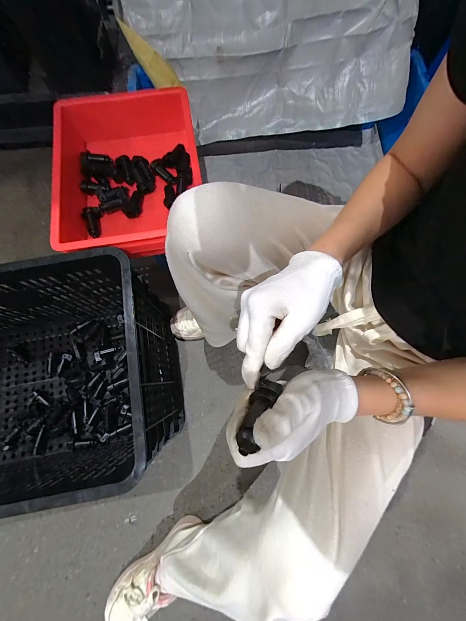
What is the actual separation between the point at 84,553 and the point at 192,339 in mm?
540

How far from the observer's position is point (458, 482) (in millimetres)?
606

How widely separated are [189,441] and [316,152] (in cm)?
100.1

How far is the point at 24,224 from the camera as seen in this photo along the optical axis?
0.774 m

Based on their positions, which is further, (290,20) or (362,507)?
(290,20)

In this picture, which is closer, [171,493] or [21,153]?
[171,493]

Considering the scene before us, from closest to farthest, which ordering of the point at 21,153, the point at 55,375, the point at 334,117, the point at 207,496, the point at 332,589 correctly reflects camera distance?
the point at 332,589, the point at 207,496, the point at 55,375, the point at 334,117, the point at 21,153

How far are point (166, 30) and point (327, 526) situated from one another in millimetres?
997

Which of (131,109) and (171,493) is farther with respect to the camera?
(171,493)

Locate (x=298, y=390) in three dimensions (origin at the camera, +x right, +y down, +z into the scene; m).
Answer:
(0.054, 0.066, 0.205)

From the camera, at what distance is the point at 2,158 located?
2.614 feet

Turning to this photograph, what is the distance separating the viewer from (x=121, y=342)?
67.0 centimetres

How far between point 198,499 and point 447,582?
581 millimetres

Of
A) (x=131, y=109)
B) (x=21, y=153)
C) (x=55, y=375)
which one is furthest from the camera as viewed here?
(x=21, y=153)

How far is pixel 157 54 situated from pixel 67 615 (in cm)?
127.6

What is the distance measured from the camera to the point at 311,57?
676mm

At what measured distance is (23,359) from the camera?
2.151 feet

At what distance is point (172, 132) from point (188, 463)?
0.795m

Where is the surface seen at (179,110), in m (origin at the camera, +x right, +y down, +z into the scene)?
(-0.115, -0.432, 0.534)

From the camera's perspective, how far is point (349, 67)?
678 millimetres

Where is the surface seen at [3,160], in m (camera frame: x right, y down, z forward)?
(-0.740, -0.482, 0.797)

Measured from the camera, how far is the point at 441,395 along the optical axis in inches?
9.64

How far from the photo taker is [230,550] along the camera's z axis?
323mm
